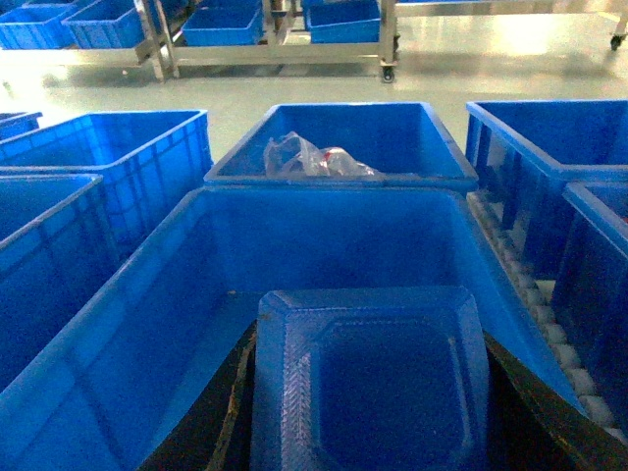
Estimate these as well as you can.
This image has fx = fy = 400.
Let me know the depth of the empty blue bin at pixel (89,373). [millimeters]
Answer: approximately 280mm
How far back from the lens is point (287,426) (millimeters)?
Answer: approximately 68mm
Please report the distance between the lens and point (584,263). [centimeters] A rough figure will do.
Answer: approximately 43cm
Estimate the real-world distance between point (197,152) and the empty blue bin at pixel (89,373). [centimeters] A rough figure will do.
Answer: approximately 69cm
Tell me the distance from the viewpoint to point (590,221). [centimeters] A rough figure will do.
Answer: approximately 40cm
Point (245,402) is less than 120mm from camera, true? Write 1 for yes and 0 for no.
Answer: 1
